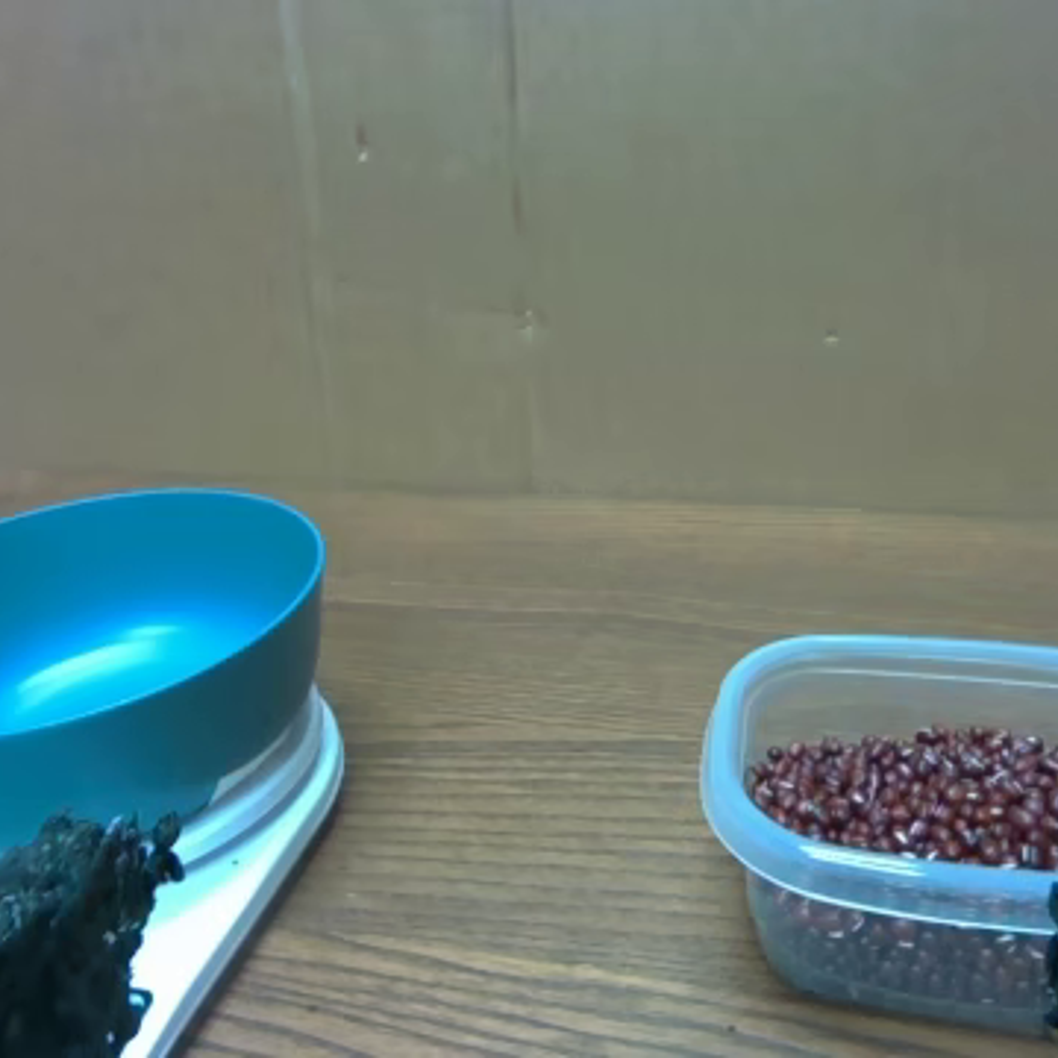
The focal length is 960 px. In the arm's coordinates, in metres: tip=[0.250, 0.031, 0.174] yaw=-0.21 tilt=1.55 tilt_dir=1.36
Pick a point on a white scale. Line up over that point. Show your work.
White scale: pixel (245, 839)
Where the gripper would land: below the picture
Error right in the picture ≈ -0.130 m
Error up in the picture ≈ 0.174 m
Picture right, in the arm's axes = (cos(yaw), sin(yaw)) = (cos(-0.21), sin(-0.21)) = (0.978, -0.208)
Picture up, in the arm's axes = (-sin(yaw), cos(yaw)) = (0.208, 0.978)
Move = error right · picture right + error up · picture up = -0.130 · (0.978, -0.208) + 0.174 · (0.208, 0.978) = (-0.091, 0.197) m
New position = tip + move = (0.250, 0.031) + (-0.091, 0.197) = (0.159, 0.228) m
Length of the move = √((-0.091)² + 0.197²) = 0.217 m
Lined up to begin with (within 0.02 m)? 0.217 ≥ 0.02, so no
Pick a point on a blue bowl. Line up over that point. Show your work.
Blue bowl: pixel (54, 671)
Where the gripper would land: below the picture
Error right in the picture ≈ -0.231 m
Error up in the picture ≈ 0.246 m
Picture right, in the arm's axes = (cos(yaw), sin(yaw)) = (cos(-0.21), sin(-0.21)) = (0.978, -0.208)
Picture up, in the arm's axes = (-sin(yaw), cos(yaw)) = (0.208, 0.978)
Move = error right · picture right + error up · picture up = -0.231 · (0.978, -0.208) + 0.246 · (0.208, 0.978) = (-0.175, 0.289) m
New position = tip + move = (0.250, 0.031) + (-0.175, 0.289) = (0.075, 0.320) m
Length of the move = √((-0.175)² + 0.289²) = 0.338 m
Lined up to begin with (within 0.02 m)? 0.338 ≥ 0.02, so no
